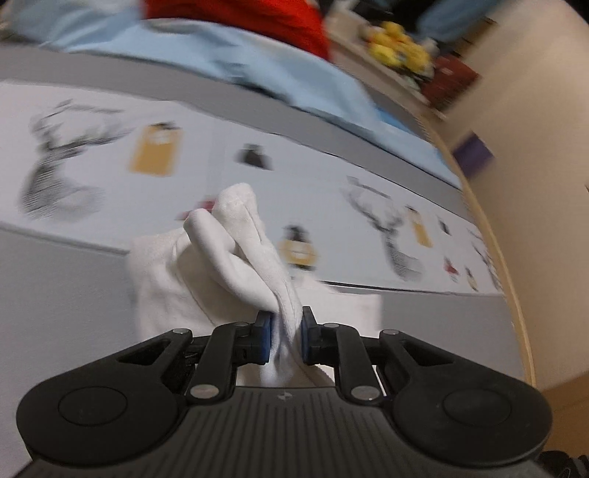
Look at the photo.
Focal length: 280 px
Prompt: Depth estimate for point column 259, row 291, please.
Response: About 13.3 cm.

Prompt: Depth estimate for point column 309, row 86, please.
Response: About 65.4 cm.

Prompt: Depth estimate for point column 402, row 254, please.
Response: About 55.1 cm.

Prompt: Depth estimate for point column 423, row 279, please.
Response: About 54.3 cm.

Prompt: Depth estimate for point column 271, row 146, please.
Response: About 52.7 cm.

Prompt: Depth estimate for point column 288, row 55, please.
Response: About 59.4 cm.

